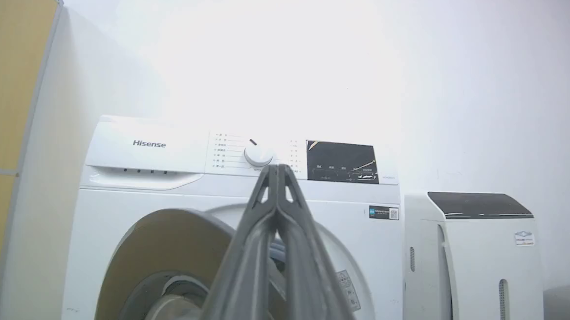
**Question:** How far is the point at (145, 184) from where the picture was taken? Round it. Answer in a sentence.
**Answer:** Its depth is about 42 cm.

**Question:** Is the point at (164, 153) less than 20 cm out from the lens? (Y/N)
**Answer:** N

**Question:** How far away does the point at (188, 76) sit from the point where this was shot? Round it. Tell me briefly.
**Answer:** Roughly 89 cm.

